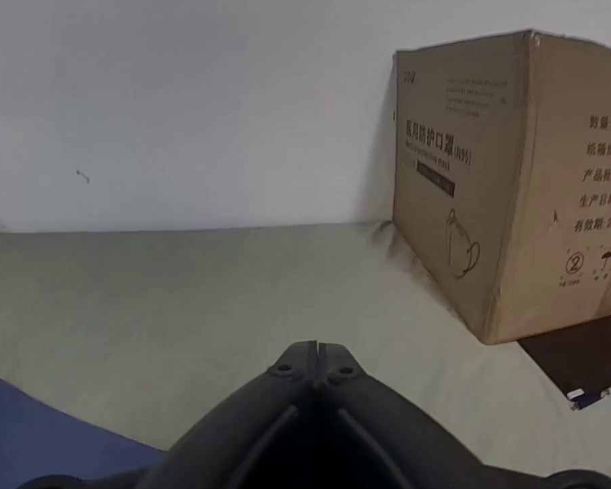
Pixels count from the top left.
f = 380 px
**What is the depth value of the spot at x=101, y=105 (centimetres)? Number only.**
92.6

**Does the gap between the lens and the spot at x=300, y=218 exceed 50 cm?**
Yes

**Would you say the spot at x=75, y=99 or the spot at x=238, y=374 is farther from the camera?**
spot at x=75, y=99

**Find the real distance, not the image one, between the spot at x=463, y=405 and the spot at x=60, y=242. In centimetres, please. Number only.**
105.8

**So how far away from us is the spot at x=190, y=27 in this picture (centimetres)? Number only.**
86.5

